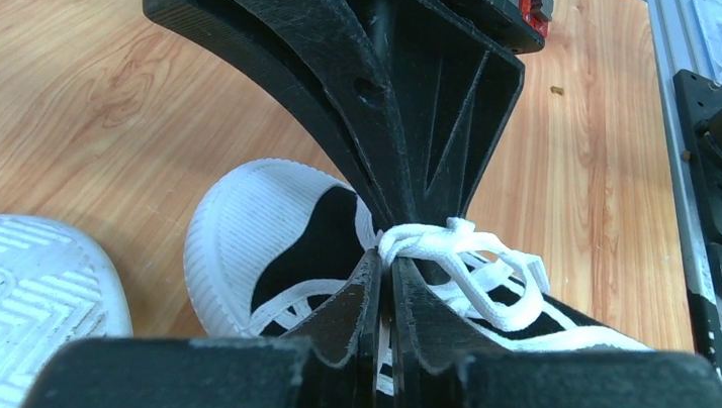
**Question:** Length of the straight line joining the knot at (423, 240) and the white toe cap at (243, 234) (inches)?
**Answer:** About 3.3 in

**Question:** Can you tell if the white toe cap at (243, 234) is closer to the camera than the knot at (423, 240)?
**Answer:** No

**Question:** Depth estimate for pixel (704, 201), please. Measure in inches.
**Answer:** About 12.2 in

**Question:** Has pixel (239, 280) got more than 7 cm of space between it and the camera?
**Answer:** Yes

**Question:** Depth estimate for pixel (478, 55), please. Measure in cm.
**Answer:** About 12.6 cm

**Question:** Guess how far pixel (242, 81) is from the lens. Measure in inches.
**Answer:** About 11.1 in

